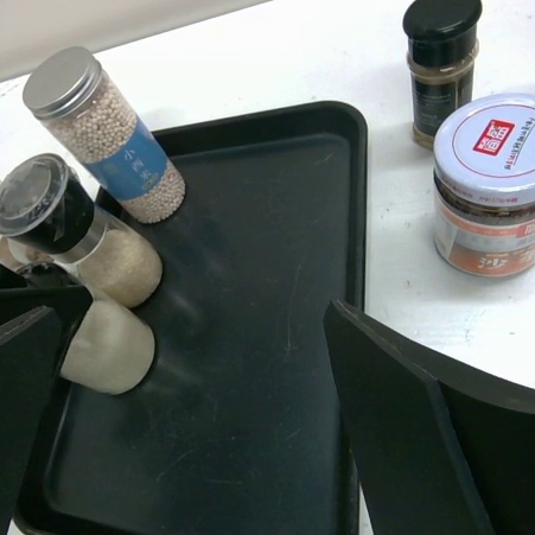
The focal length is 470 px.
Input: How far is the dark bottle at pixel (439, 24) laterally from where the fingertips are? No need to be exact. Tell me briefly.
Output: 0.14 meters right, approximately.
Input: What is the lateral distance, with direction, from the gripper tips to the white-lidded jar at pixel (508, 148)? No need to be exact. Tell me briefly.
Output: About 0.15 meters right, I think.
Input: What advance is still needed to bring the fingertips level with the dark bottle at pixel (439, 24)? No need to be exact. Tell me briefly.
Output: Estimated 0.19 meters.
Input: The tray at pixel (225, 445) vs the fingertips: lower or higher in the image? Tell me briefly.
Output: In the image, the tray at pixel (225, 445) appears lower than the fingertips.
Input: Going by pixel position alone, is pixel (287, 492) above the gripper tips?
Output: No.
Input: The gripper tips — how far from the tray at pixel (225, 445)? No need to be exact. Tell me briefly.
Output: Roughly 0.19 meters.
